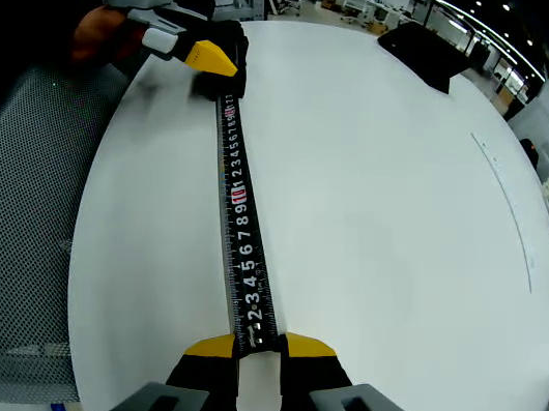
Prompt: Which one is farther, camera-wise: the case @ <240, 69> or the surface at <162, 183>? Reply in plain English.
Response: The case @ <240, 69>, by depth.

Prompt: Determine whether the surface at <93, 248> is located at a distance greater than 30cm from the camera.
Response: nope

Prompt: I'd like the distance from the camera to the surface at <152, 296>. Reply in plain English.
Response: I'd estimate 12.6cm.

